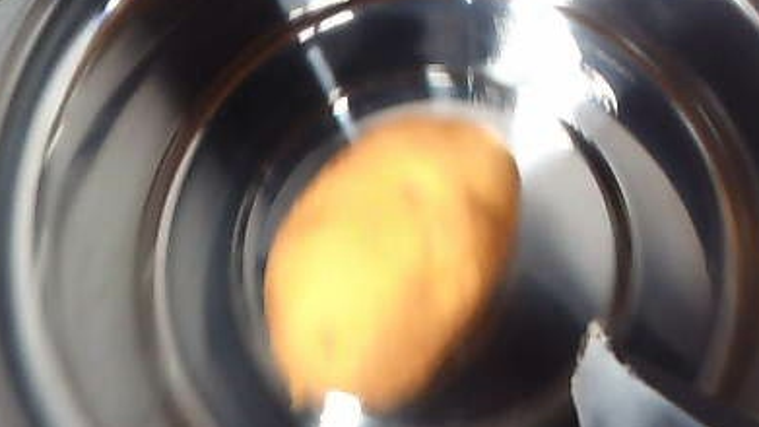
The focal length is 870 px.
[INFO] lateral correction for the potato: right
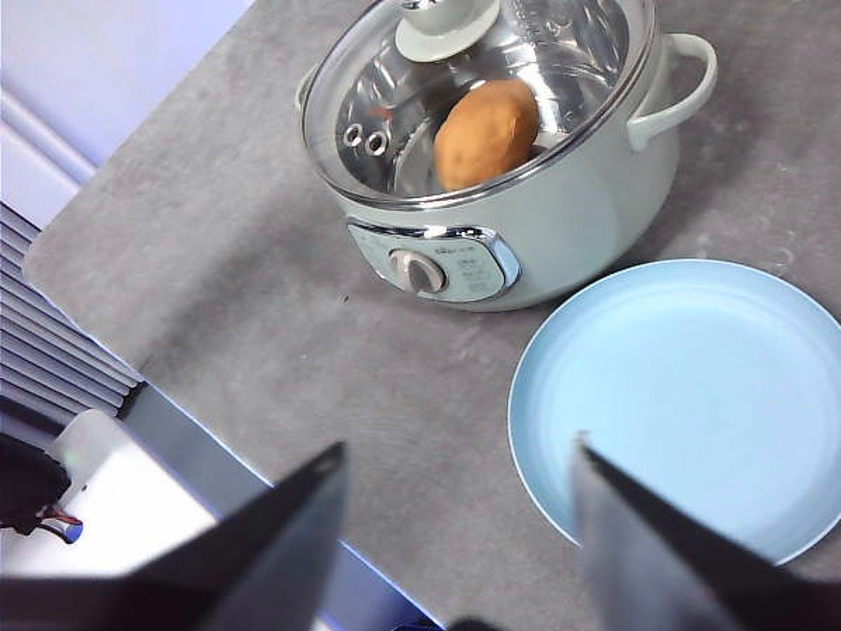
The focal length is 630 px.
[INFO] lateral correction for the matte blue plate at (702, 399): right
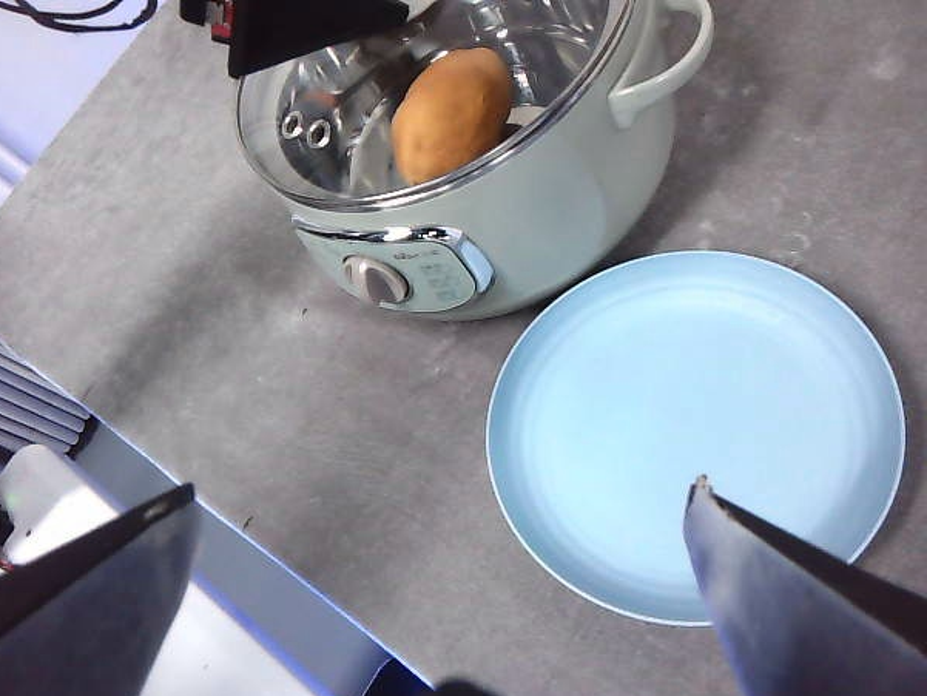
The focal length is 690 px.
[INFO] lateral correction for the plate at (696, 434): right
